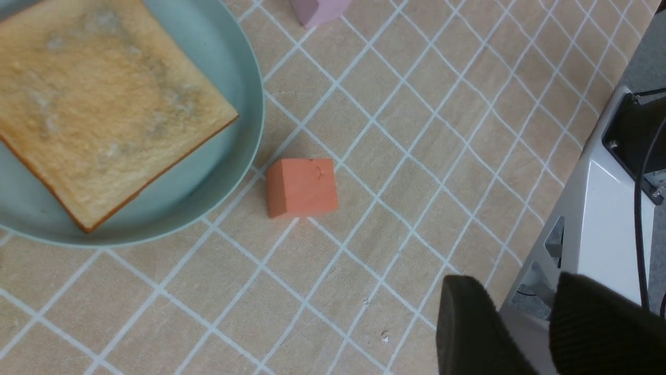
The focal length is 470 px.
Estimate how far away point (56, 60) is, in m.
0.263
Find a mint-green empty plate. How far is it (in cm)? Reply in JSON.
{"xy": [248, 114], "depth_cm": 31.6}
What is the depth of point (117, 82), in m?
0.275
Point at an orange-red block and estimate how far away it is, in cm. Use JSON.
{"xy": [301, 187], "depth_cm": 29.7}
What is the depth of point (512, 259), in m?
0.405
